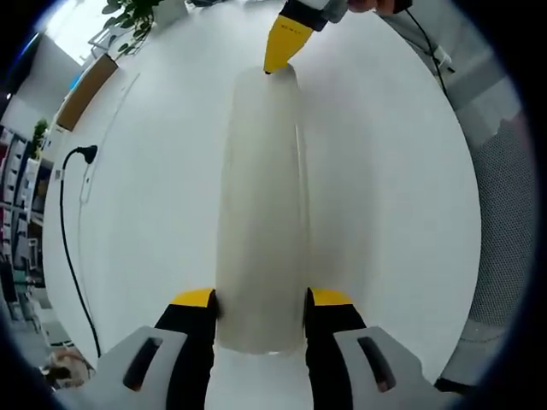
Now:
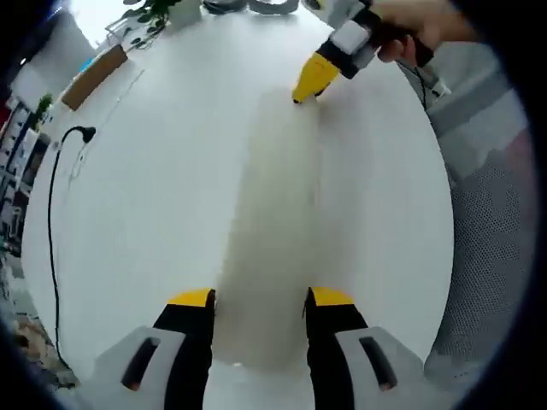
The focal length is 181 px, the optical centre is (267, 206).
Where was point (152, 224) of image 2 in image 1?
[180, 244]
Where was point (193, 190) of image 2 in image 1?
[219, 202]
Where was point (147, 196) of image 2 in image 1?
[168, 215]
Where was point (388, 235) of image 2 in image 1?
[422, 223]
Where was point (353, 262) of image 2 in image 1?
[392, 255]
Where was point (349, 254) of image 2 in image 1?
[389, 248]
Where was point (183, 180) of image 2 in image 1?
[205, 192]
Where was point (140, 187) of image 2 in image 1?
[158, 206]
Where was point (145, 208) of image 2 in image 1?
[169, 229]
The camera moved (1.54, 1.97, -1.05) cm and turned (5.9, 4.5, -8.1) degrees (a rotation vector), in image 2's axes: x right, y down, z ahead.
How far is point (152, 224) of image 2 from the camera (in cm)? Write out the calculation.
Match in image 1: (180, 244)
Lens distortion: too large to triangulate
Depth ~ 14.6 cm
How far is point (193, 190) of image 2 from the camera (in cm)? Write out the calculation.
Match in image 1: (219, 202)
Lens distortion: small
With the camera's turn undone = (219, 202) rotated by (-5.9, -4.5, 8.1) degrees = (203, 213)
Parallax in y = 213 - 190 = 23 px
Pixels from centre = 213 - 206 = 7 px
Depth = (focal length * move down - pixels from centre * move ahead) / parallax = (181 * 1.97 - 7 * (-1.05)) / 23 = (356.57 - (-7.35)) / 23 = 363.92 / 23 = 15.8 cm
